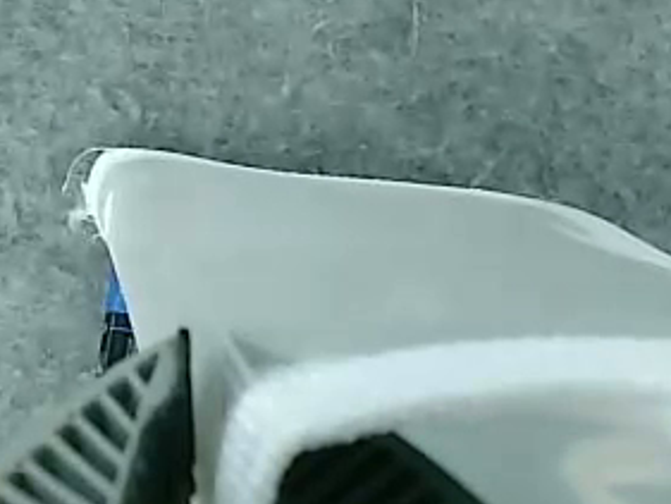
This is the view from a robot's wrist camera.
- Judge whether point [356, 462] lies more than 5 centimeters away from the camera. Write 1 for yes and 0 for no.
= 1
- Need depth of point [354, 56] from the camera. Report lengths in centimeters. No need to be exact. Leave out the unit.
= 31
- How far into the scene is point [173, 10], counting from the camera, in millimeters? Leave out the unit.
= 309
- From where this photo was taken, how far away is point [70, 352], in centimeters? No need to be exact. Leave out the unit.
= 28
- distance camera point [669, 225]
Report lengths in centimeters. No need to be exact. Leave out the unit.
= 32
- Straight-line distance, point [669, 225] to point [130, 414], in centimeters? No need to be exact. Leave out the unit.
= 24
